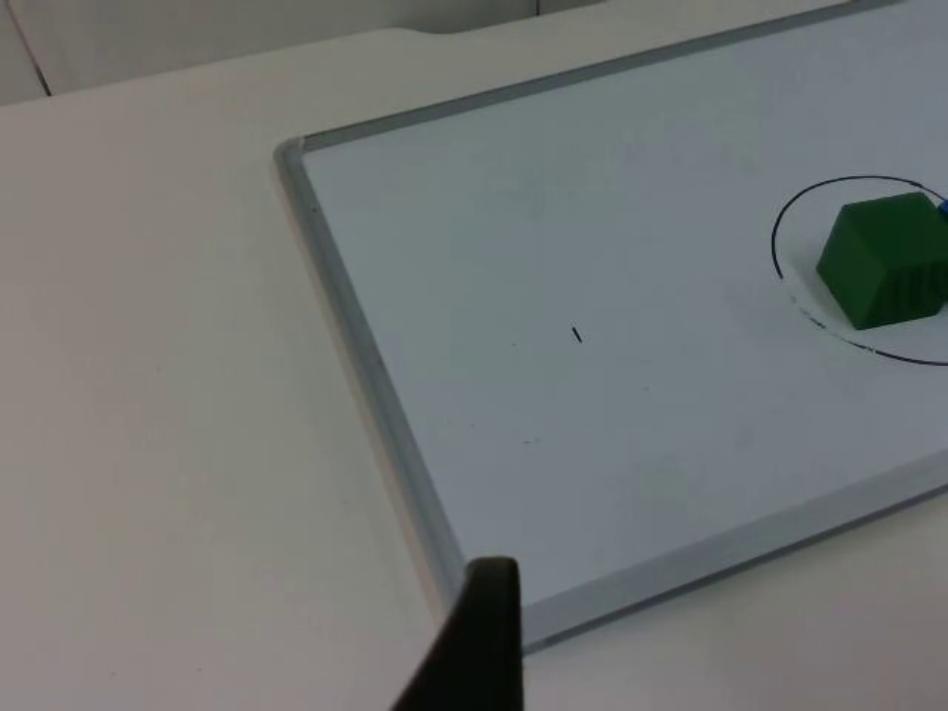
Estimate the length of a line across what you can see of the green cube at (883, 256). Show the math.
Actual size: about 6.8 cm
Edges: (874, 200), (895, 321)
Size in the image = sqrt((895 - 874)^2 + (321 - 200)^2) = 123 px
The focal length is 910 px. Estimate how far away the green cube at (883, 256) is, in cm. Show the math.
Depth = focal length * actual size / size in the image = 910 * 6.8 / 123 = 50.3 cm
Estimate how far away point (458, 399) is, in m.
0.487
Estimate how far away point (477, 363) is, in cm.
50.3
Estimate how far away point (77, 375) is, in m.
0.506
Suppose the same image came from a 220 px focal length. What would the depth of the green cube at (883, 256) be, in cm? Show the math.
Depth = focal length * actual size / size in the image = 220 * 6.8 / 123 = 12.2 cm
